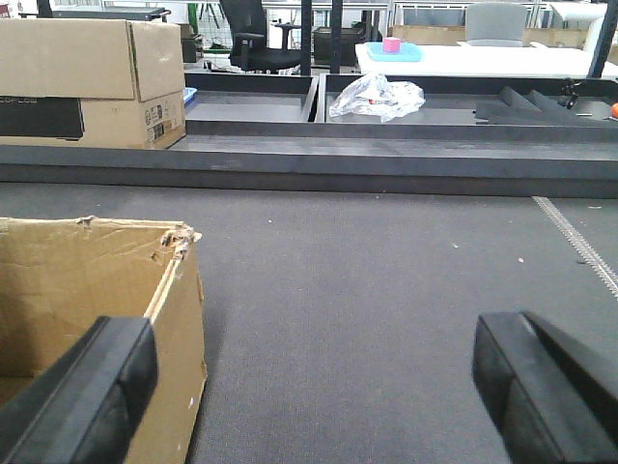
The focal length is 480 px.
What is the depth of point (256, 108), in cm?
152.2
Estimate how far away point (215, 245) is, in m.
0.744
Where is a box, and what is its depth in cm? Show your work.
Location: (87, 82)
Opposite edges: (92, 19), (92, 146)
Span in pixels = 146 - 19 = 127 px
Real span ≈ 22.8 cm
Distance = focal length · real span / span in pixels = 480 · 22.8 / 127 = 86.2 cm
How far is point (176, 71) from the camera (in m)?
1.021
